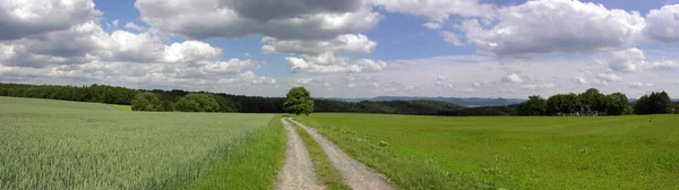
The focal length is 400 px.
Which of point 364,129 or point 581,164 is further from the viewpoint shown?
point 364,129

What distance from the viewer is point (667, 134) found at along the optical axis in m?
26.7

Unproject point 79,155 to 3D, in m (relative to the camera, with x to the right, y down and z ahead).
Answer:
(-8.67, 2.02, 13.30)

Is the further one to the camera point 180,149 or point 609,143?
point 609,143

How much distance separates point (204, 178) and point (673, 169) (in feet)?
60.1

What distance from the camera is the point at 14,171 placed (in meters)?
9.70

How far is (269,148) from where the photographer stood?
21.4 metres

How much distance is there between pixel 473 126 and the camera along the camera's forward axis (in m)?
51.8

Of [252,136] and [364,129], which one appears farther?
[364,129]

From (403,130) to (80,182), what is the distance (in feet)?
125

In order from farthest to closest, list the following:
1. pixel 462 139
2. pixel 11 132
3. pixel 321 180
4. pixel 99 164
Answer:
pixel 462 139 → pixel 11 132 → pixel 321 180 → pixel 99 164

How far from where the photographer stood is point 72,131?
22734mm

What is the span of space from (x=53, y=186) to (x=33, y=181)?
0.67 m

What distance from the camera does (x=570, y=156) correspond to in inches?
827

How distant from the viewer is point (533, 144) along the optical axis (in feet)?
87.4

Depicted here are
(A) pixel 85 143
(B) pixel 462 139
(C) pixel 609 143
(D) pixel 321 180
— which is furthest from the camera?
(B) pixel 462 139

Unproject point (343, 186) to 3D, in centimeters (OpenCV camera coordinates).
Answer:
(13, 288, 1259)

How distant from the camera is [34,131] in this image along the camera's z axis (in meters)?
21.6

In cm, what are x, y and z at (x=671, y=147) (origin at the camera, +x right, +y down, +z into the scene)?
(1723, 273, 2067)

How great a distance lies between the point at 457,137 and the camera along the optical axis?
34.9m

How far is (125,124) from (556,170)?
111 feet

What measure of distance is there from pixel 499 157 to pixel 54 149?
20093 millimetres

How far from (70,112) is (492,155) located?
218ft
